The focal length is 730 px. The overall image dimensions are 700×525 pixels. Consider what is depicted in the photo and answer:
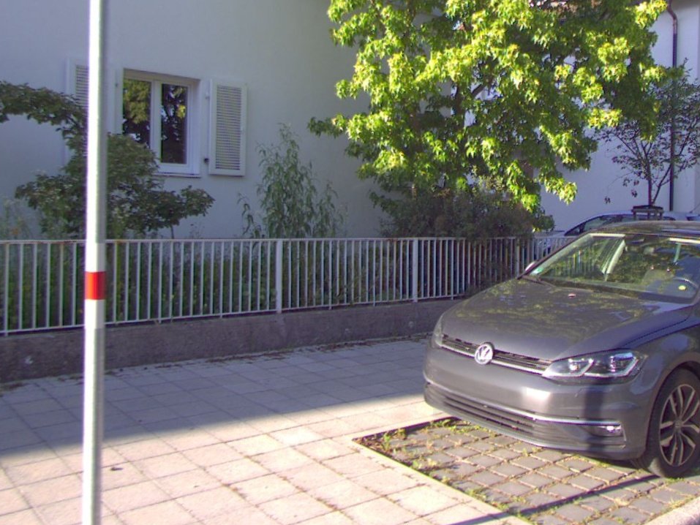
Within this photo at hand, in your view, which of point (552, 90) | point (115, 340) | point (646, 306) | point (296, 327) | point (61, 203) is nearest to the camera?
point (646, 306)

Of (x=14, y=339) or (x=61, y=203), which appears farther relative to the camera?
(x=61, y=203)

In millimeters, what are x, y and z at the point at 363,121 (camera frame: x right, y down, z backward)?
(172, -1741, -9212)

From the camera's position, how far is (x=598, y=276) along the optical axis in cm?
526

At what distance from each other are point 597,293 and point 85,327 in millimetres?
4175

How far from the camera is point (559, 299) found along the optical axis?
4661mm

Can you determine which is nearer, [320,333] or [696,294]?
[696,294]

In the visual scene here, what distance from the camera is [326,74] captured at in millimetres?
10894

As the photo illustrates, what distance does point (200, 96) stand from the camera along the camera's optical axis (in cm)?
967

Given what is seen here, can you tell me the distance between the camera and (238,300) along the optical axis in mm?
7365

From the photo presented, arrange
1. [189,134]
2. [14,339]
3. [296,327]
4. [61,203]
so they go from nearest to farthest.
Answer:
[14,339] → [61,203] → [296,327] → [189,134]

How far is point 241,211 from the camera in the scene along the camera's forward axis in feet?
33.3

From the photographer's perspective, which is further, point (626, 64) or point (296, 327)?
point (626, 64)

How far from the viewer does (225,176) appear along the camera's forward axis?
997cm

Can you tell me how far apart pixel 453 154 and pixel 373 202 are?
1980 millimetres

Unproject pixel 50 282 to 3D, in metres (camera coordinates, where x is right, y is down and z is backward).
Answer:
(-2.69, 0.17, -6.67)

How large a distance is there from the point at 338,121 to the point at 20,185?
156 inches

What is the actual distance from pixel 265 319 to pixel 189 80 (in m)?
4.00

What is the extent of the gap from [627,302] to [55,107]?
18.8 feet

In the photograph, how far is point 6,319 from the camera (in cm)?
625

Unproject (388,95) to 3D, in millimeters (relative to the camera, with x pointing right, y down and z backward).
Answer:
(496, -2083, -9305)

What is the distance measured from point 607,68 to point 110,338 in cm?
643

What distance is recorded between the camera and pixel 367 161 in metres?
9.63
